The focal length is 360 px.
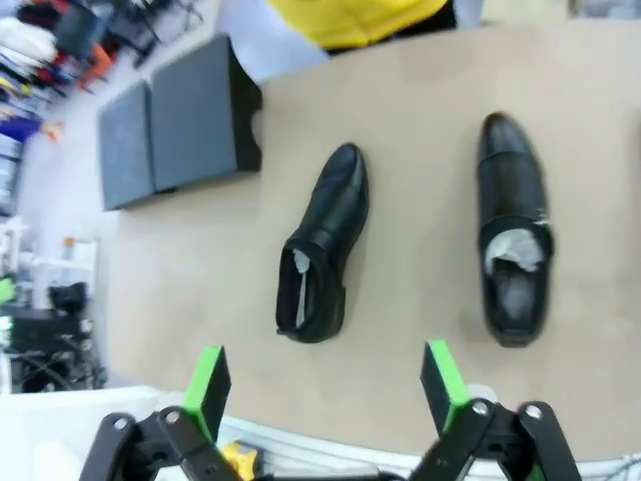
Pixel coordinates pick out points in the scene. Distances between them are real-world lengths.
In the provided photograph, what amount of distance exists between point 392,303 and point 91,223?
115.70 inches

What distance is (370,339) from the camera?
46.5cm

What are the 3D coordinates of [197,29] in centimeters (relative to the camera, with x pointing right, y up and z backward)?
(-94.7, 167.9, -234.2)

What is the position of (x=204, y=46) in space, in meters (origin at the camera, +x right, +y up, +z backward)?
(-0.202, 0.349, -0.544)

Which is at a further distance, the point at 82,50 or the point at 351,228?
the point at 82,50

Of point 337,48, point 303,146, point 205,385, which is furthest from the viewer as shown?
point 337,48

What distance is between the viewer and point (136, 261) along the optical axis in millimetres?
740

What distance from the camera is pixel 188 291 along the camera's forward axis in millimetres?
642

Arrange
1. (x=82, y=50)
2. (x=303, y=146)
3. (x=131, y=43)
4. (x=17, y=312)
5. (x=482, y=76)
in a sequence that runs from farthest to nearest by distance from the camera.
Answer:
(x=131, y=43) > (x=82, y=50) > (x=17, y=312) > (x=303, y=146) > (x=482, y=76)

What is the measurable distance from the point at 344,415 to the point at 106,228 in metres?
2.621

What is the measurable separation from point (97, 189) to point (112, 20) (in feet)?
5.104

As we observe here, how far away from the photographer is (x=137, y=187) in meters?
0.667

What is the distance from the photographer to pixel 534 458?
7.3 cm

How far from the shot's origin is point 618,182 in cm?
33.0

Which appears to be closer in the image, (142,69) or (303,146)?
(303,146)

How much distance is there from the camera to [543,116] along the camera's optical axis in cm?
38.4

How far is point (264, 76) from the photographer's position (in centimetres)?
190.5

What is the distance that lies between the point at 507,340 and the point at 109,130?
84.6 cm

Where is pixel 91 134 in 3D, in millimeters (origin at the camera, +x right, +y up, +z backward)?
(-2208, 1089, -2908)

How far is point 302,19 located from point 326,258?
55.5cm

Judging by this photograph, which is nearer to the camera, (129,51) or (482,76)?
(482,76)

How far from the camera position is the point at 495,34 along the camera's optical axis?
421 millimetres

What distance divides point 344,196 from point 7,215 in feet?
19.360
